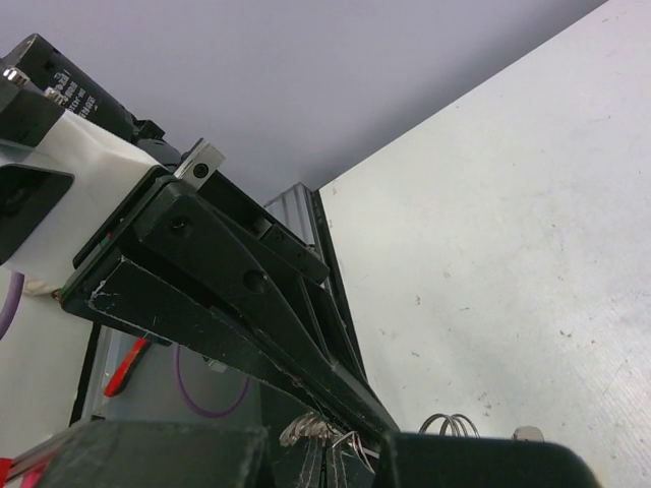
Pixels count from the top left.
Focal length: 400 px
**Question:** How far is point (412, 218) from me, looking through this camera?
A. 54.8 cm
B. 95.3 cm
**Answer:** A

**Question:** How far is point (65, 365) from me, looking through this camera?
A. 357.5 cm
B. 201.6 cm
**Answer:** B

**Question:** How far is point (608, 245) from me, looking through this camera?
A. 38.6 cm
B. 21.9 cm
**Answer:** A

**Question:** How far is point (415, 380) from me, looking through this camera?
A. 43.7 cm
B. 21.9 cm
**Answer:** A

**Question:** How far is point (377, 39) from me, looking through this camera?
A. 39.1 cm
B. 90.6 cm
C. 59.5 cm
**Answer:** C

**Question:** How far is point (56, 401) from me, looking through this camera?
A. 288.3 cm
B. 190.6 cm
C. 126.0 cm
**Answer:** B

